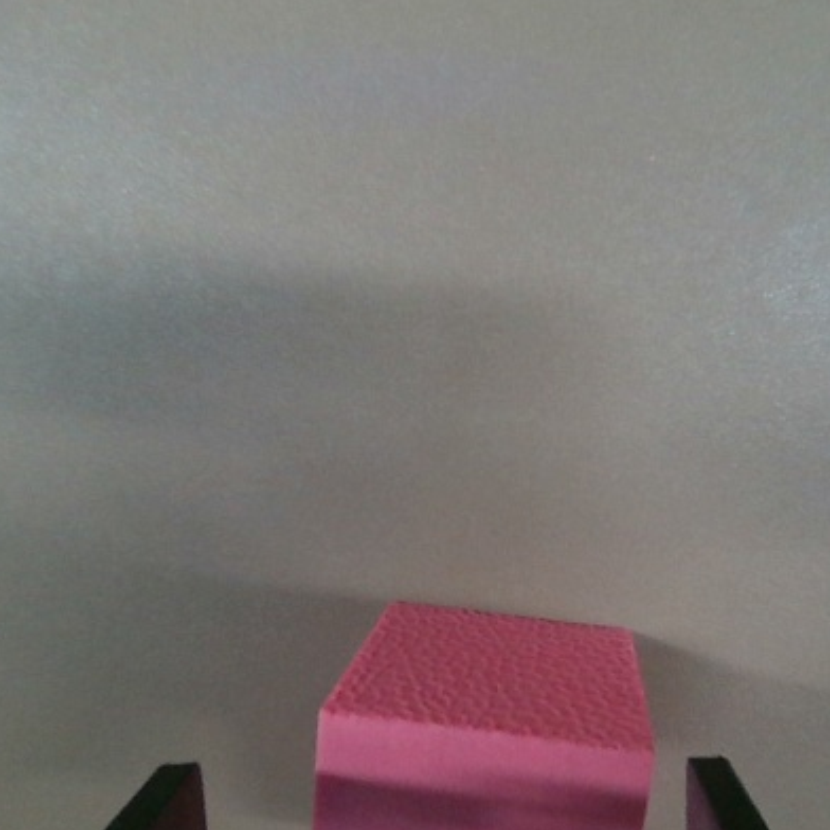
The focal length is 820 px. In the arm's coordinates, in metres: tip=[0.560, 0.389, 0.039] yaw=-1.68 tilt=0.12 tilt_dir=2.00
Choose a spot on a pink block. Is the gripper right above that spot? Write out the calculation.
Pink block: at (485, 765)
Going straight down, the gripper lands at: (448, 771)
Gap right in the picture ≈ 0.009 m
Gap up in the picture ≈ 0.011 m
Picture right, in the arm's axes = (cos(yaw), sin(yaw)) = (cos(-1.68), sin(-1.68)) = (-0.109, -0.994)
Picture up, in the arm's axes = (-sin(yaw), cos(yaw)) = (0.994, -0.109)
Move = gap right × picture right + gap up × picture up = 0.009 × (-0.109, -0.994) + 0.011 × (0.994, -0.109) = (0.010, -0.010) m
Goal = tip + move = (0.560, 0.389) + (0.010, -0.010) = (0.570, 0.379) m
Distance to move = √(0.010² + (-0.010)²) = 0.014 m
Lined up (within 0.02 m)? 0.014 < 0.02, so yes
